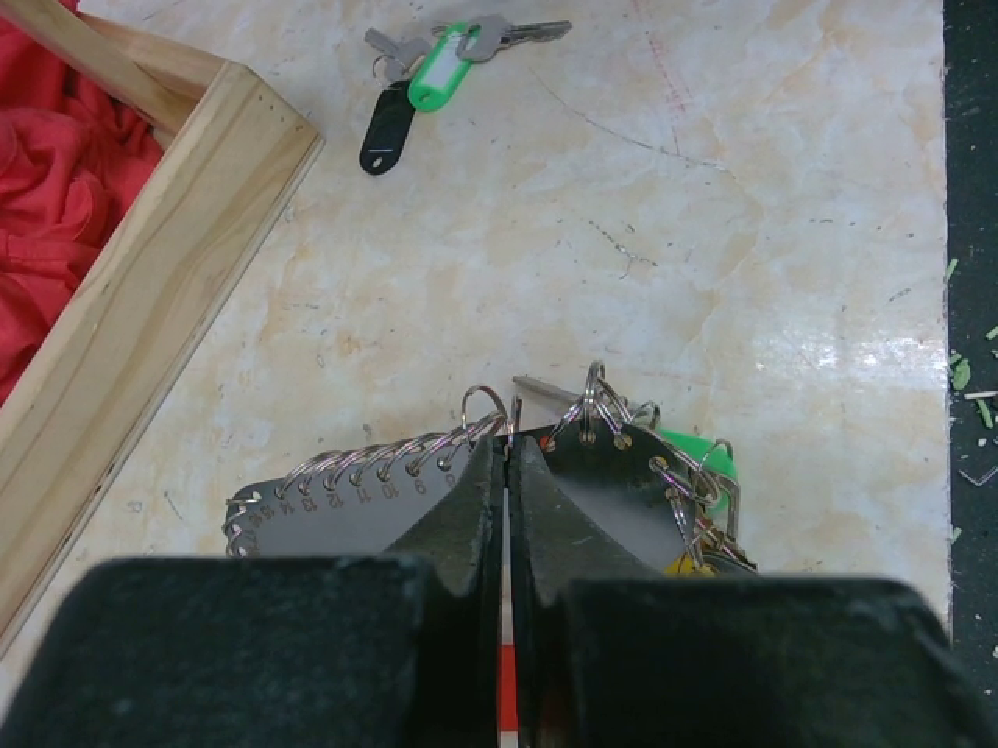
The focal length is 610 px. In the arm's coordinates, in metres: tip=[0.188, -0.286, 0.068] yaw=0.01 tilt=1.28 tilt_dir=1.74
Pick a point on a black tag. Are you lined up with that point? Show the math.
Black tag: at (382, 147)
Going straight down, the gripper lands at: (590, 489)
Gap right in the image ≈ -0.088 m
Gap up in the image ≈ 0.163 m
Image right, in the arm's axes = (cos(yaw), sin(yaw)) = (cos(0.01), sin(0.01)) = (1.000, 0.010)
Image up, in the arm's axes = (-sin(yaw), cos(yaw)) = (-0.010, 1.000)
Move = gap right · image right + gap up · image up = -0.088 · (1.000, 0.010) + 0.163 · (-0.010, 1.000) = (-0.090, 0.162) m
New position = tip + move = (0.188, -0.286) + (-0.090, 0.162) = (0.098, -0.124) m
Length of the move = √((-0.090)² + 0.162²) = 0.185 m
Lined up (within 0.02 m)? 0.185 ≥ 0.02, so no
